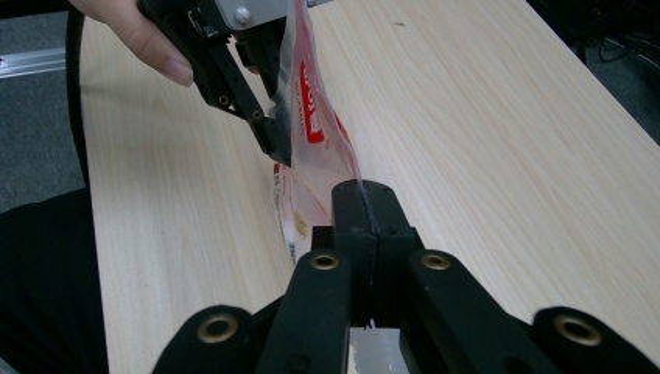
[INFO] range the point at (573, 45) to the point at (352, 175) (inches): 67.3
[INFO] distance from camera to the point at (433, 175) (inches): 13.5
[INFO] range to the point at (612, 31) (inches): 54.6
